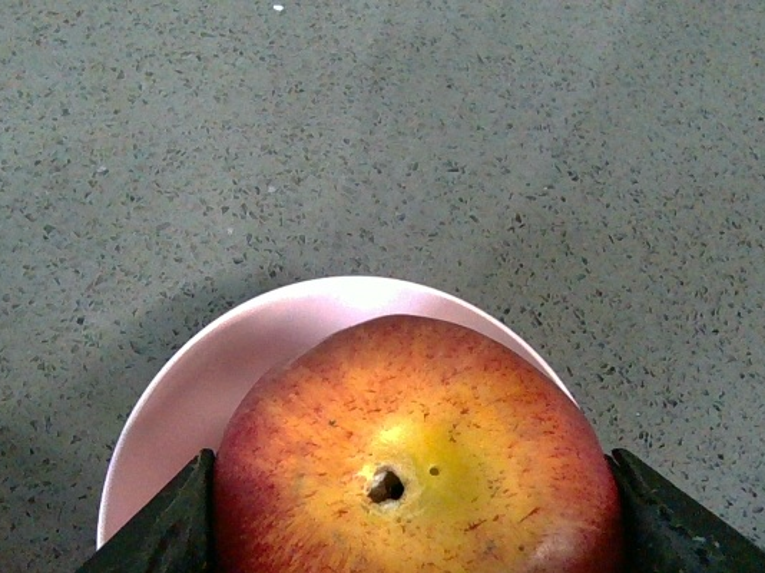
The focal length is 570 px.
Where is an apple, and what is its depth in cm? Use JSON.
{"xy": [417, 502], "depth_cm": 8.0}
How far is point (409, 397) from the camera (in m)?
0.087
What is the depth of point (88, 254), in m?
0.188
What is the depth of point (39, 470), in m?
0.159
